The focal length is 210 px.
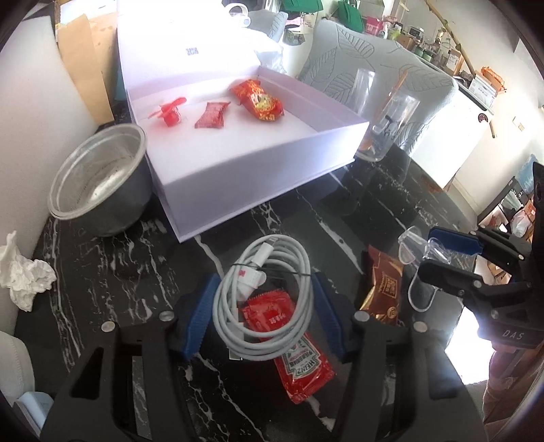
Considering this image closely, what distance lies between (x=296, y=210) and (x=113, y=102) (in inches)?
15.06

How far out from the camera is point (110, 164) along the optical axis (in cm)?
15.8

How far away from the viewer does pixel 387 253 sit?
16.8cm

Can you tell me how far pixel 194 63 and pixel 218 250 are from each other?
0.278m

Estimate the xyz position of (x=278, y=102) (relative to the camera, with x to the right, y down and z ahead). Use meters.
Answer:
(0.019, -0.155, 0.248)

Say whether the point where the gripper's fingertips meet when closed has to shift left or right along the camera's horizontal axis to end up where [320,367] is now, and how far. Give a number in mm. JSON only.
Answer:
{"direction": "right", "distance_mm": 35}

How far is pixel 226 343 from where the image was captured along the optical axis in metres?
0.093

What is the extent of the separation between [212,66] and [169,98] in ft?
0.266

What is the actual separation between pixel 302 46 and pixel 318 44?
5.958ft

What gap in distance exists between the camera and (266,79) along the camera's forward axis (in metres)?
0.291

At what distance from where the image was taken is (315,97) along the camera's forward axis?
24.1cm

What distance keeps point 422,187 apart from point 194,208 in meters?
0.305

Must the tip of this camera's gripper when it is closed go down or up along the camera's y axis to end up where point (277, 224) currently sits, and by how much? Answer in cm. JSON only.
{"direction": "up", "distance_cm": 3.0}

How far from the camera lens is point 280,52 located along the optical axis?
315 mm

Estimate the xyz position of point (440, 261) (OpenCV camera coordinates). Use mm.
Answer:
(130, 31, 111)

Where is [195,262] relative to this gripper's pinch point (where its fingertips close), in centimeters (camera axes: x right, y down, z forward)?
(-5.0, -0.3, 1.2)

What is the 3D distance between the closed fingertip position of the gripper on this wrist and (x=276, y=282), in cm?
1.8

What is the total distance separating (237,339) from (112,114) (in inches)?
13.56

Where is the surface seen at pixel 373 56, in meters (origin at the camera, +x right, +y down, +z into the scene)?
(0.297, -0.441, 0.380)

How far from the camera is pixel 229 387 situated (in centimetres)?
9.6

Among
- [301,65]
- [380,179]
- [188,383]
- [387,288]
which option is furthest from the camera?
[301,65]

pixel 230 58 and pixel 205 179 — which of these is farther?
pixel 230 58

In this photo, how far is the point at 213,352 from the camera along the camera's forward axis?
0.355ft

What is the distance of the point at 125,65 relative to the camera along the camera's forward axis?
18.7cm

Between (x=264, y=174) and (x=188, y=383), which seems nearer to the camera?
(x=188, y=383)

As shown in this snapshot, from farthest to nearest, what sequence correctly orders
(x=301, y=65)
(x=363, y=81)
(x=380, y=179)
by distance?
(x=301, y=65) → (x=380, y=179) → (x=363, y=81)

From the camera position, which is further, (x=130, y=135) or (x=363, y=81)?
(x=363, y=81)
